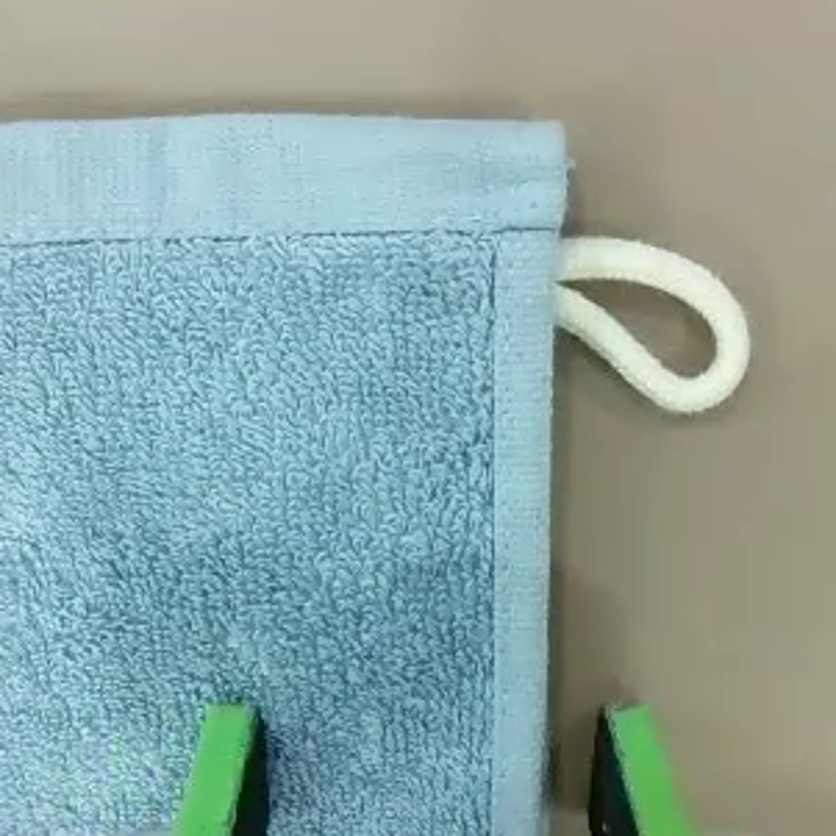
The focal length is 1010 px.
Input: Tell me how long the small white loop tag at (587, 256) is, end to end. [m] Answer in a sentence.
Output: In the real world, the longest dimension of the small white loop tag at (587, 256) is about 0.031 meters.
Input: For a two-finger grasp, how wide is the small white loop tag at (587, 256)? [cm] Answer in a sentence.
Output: The breadth of the small white loop tag at (587, 256) is about 1.7 centimeters.
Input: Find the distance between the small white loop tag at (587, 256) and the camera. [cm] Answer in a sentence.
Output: From where the picture was taken, the small white loop tag at (587, 256) is about 13.1 centimeters away.
